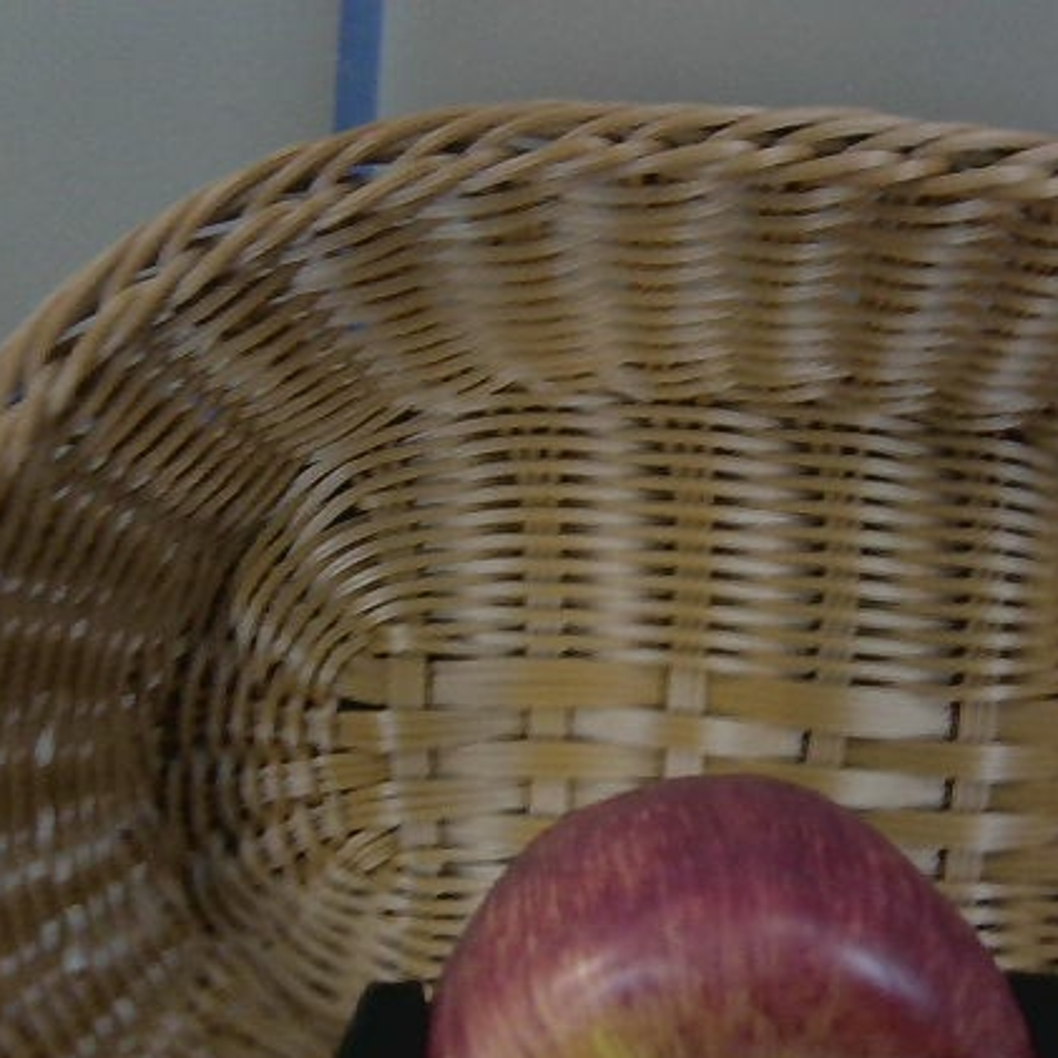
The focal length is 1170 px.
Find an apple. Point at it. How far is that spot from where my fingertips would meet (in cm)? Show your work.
Where the fingertips would meet: at (709, 1024), depth ≈ 16.0 cm
Apple: at (709, 998), depth ≈ 12.6 cm
Forward = object depth − fingertip depth = 12.6 − 16.0 = -3.4 cm
Right of the fingertips ≈ -0.2 cm
Down from the fingertips ≈ -1.5 cm
Total distance = √(forward² + right² + down²) = √((-3.4)² + (-0.2)² + (-1.5)²) = 3.7 cm
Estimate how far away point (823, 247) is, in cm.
22.7
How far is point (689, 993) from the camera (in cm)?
12.7
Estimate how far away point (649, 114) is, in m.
0.209
